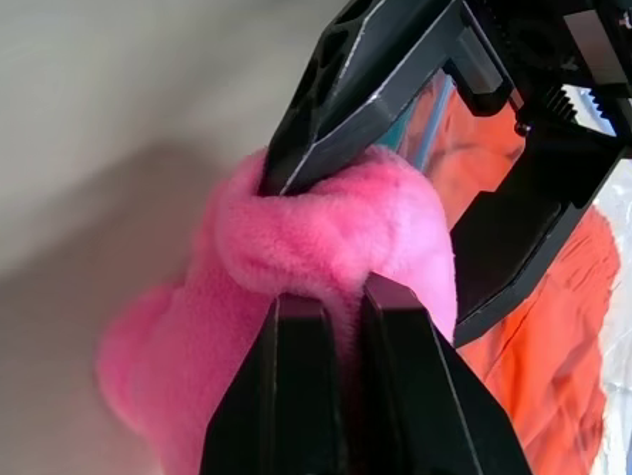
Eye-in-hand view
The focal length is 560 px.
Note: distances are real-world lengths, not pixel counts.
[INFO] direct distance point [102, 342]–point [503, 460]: 0.097 m
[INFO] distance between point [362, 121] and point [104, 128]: 0.075 m
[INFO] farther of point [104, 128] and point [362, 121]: point [104, 128]
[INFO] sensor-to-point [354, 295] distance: 0.085 m
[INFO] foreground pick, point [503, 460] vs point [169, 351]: point [503, 460]
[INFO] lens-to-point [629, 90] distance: 0.119 m
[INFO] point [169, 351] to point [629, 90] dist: 0.108 m
